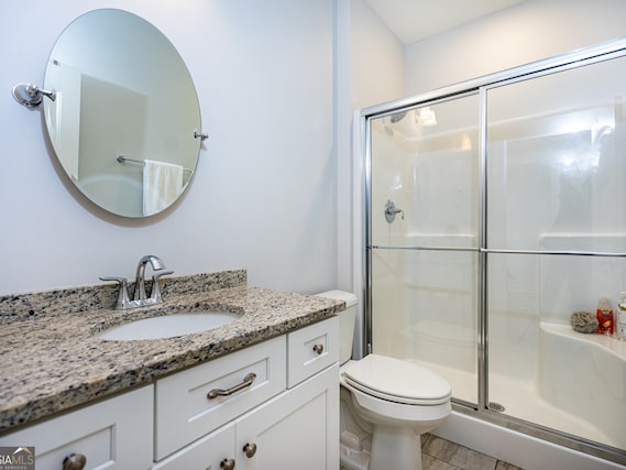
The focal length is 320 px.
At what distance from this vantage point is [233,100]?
53.6 inches

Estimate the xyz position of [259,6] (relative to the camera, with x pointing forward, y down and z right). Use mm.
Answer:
(1463, -1049, -247)

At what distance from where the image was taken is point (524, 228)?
79.5 inches

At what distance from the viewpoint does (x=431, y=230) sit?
2.23 metres

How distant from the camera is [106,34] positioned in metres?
1.00

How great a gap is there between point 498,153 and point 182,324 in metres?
2.07

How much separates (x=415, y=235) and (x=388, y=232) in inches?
11.5

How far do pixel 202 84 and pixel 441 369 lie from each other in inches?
85.3

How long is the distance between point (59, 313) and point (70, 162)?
43 cm

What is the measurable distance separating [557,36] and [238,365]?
8.69ft

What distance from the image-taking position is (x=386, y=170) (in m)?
2.07

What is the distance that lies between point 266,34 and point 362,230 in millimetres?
1124

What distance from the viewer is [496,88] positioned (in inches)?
62.9

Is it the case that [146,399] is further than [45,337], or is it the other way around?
[45,337]

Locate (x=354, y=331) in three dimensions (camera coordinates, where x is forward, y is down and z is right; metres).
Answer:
(1.86, 0.57, 0.25)

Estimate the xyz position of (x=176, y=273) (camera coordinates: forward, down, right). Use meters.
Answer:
(1.17, 0.14, -0.50)

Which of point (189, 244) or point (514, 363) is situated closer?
point (189, 244)

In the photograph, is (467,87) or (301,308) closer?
(301,308)

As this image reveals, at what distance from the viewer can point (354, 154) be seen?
75.2 inches

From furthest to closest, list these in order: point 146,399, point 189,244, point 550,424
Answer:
point 550,424 → point 189,244 → point 146,399

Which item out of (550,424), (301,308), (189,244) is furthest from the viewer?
(550,424)

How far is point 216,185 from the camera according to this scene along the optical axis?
4.27 ft

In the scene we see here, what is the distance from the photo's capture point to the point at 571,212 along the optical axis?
1.85 metres
